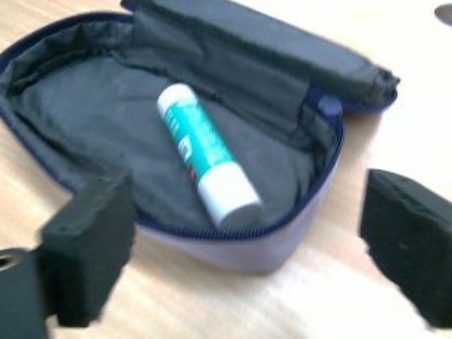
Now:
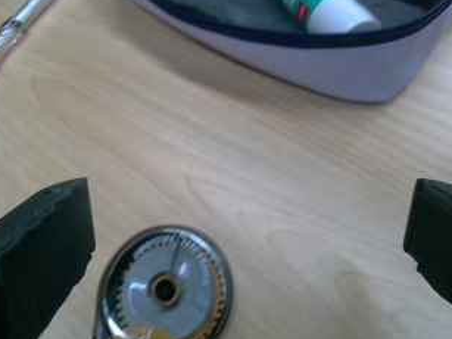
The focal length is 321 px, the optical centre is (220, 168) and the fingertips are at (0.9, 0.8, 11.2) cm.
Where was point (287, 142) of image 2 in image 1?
[176, 320]
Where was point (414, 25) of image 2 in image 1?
[283, 222]
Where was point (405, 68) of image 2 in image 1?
[284, 246]
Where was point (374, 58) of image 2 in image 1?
[252, 246]
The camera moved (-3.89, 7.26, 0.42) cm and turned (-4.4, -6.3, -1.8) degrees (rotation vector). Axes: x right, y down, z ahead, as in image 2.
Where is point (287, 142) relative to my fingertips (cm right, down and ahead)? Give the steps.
Same point in image 1: (176, 320)
Lens distortion: small
With the camera's turn undone = (176, 320) rotated by (4.4, 6.3, 1.8) degrees = (208, 289)
Disparity in y = 289 - 142 = 147 px
Pixels from centre = 289 - 168 = 121 px
Depth = (focal length * move down - pixels from centre * move ahead) / disparity = (321 * 7.26 - 121 * 0.42) / 147 = (2330.46 - 50.82) / 147 = 2279.64 / 147 = 15.5 cm
Right of the camera = (x - centre x) * depth / focal length = (287 - 220) * 15.5 / 321 = 3.2 cm
Down from the camera = (y - centre y) * depth / focal length = (142 - 168) * 15.5 / 321 = -1.3 cm
From the fingertips = (right, down, depth) - fingertips = (3.2, -1.3, 15.5) - (0.9, 0.8, 11.2) = (2.3, -2.1, 4.3) cm
Is that point where the fingertips would close? no
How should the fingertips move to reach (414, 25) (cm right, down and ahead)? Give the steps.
Same point in image 1: (283, 222)
Lens distortion: small
With the camera's turn undone = (283, 222) rotated by (4.4, 6.3, 1.8) degrees = (318, 201)
Disparity in y = 201 - 25 = 176 px
Pixels from centre = 201 - 168 = 33 px
Depth = (focal length * move down - pixels from centre * move ahead) / disparity = (321 * 7.26 - 33 * 0.42) / 176 = (2330.46 - 13.86) / 176 = 2316.6 / 176 = 13.2 cm
Right of the camera ~ 8.1 cm
Down from the camera ~ -6.0 cm
From the fingertips = (right, down, depth) - fingertips = (8.1, -6.0, 13.2) - (0.9, 0.8, 11.2) = (7.2, -6.8, 2.0) cm
Is that point where the fingertips would close? no
